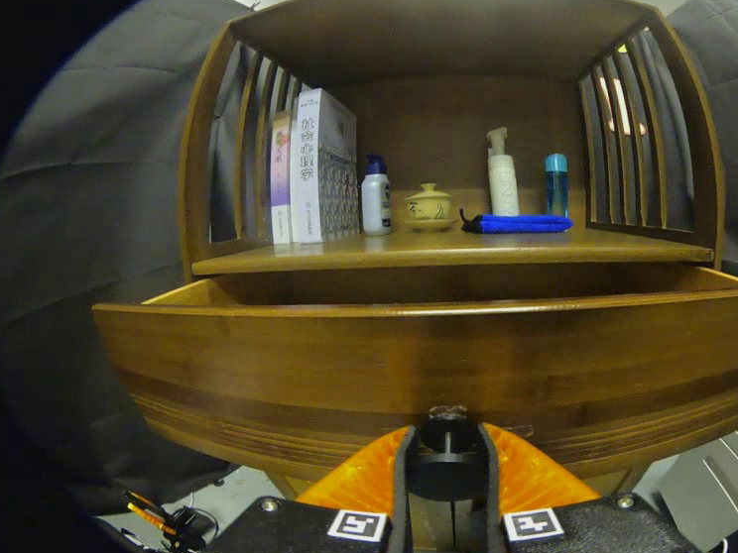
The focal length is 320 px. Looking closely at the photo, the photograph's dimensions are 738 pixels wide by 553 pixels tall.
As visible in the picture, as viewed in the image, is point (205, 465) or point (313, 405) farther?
point (205, 465)

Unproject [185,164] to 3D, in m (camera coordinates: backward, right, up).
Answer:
(-0.288, -0.205, 0.137)

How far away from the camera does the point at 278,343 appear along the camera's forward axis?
6.64 inches

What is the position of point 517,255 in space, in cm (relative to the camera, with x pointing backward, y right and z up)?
(-23.6, 11.5, 2.1)

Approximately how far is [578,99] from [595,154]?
14.8 centimetres

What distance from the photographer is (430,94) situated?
52.7cm

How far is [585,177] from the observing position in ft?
1.563

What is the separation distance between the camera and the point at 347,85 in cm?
56.2

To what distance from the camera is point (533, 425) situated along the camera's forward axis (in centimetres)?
14.3

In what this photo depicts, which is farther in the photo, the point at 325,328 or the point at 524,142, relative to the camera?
the point at 524,142

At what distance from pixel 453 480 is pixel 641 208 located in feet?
1.395

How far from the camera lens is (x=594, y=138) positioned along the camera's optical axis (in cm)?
42.3

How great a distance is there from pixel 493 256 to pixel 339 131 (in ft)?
1.173

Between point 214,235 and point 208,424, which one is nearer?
point 208,424

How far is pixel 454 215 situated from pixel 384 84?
345 mm

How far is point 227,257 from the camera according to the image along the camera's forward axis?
35.9 centimetres

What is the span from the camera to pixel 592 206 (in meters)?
0.468

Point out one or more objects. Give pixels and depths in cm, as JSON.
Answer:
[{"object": "drawer", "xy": [451, 360], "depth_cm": 14.8}, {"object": "lidded pot", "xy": [429, 208], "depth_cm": 45.7}, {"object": "blue cloth", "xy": [518, 222], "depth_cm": 39.1}]
